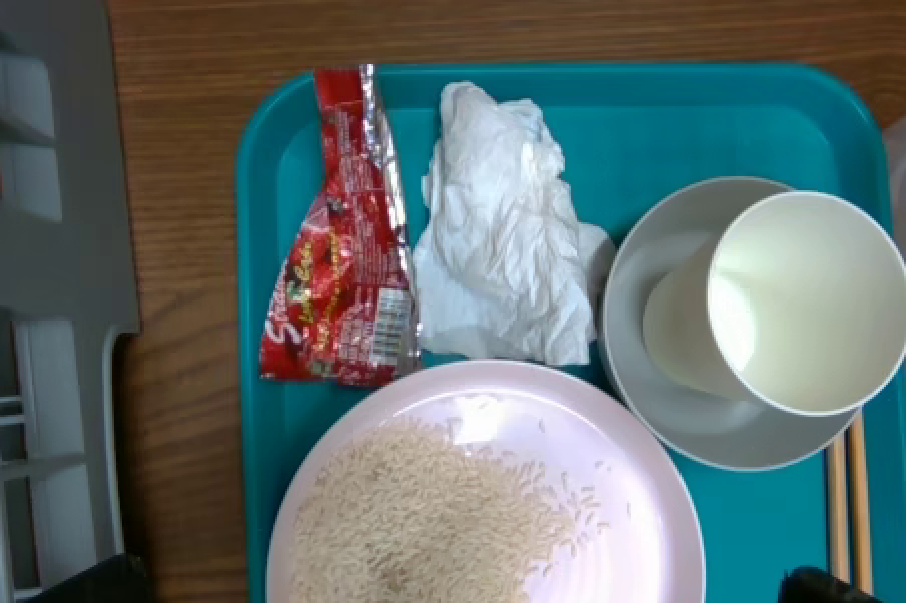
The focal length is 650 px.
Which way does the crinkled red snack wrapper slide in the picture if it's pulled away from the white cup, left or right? Left
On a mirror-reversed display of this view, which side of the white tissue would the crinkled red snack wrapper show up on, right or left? Right
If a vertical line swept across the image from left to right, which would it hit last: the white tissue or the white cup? The white cup
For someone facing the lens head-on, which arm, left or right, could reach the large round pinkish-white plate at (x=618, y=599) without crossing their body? Left
